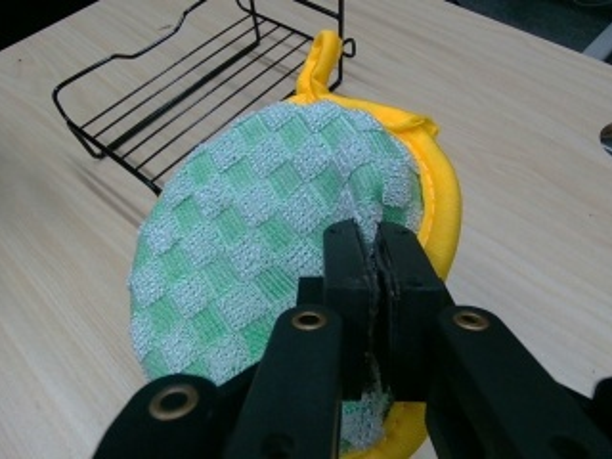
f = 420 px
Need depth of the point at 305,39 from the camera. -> Approx. 42.2 cm.
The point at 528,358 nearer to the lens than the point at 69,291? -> Yes.
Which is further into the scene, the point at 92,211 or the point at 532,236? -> The point at 92,211.
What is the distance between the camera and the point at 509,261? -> Approx. 26.9 cm.
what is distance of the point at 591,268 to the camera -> Approx. 26.0 cm.
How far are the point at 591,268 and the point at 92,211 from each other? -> Approx. 35.9 cm.
